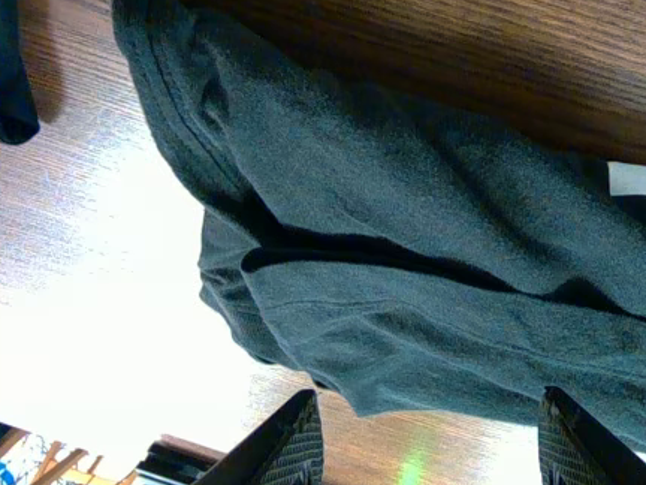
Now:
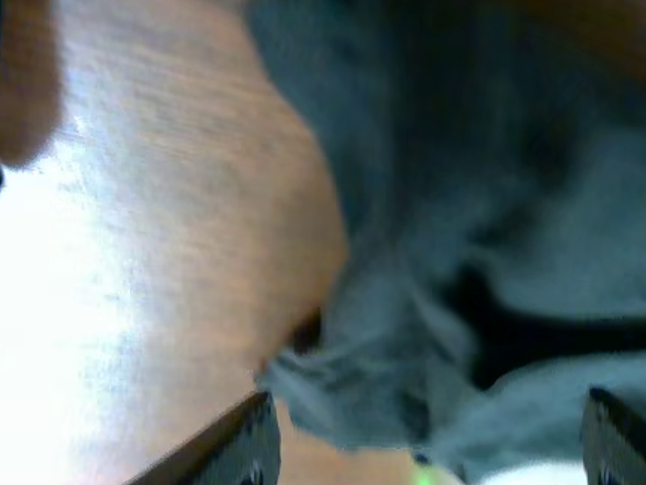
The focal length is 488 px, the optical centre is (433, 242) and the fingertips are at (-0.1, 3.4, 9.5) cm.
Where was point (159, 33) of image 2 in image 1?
[99, 39]
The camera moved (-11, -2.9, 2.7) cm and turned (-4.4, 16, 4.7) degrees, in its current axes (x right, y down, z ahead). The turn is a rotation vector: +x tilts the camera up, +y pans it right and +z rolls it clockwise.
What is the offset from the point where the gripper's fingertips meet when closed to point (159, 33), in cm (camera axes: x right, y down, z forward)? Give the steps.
Same point in image 1: (99, 39)
Lens distortion: small
Corrected for the turn = (99, 39) rotated by (4.4, -16, -4.7) degrees = (-205, -33)
Shift in x = -205 − 159 = -364 px
Pixels from centre = -205 − 433 = -638 px
Depth = (focal length × move right − pixels from centre × move ahead) ÷ shift = (488 × (-11) − (-638) × 2.7) ÷ (-364) = (-5368 − (-1722.6)) ÷ (-364) = -3645.4 ÷ (-364) = 10.0 cm
Right of the camera = (x − centre x) × depth ÷ focal length = (159 − 433) × 10.0 ÷ 488 = -5.6 cm
Down from the camera = (y − centre y) × depth ÷ focal length = (33 − 242) × 10.0 ÷ 488 = -4.3 cm
From the fingertips = (right, down, depth) − fingertips = (-5.6, -4.3, 10.0) − (-0.1, 3.4, 9.5) = (-5.5, -7.7, 0.5) cm
If I closed now, would that point be between the fingertips? no
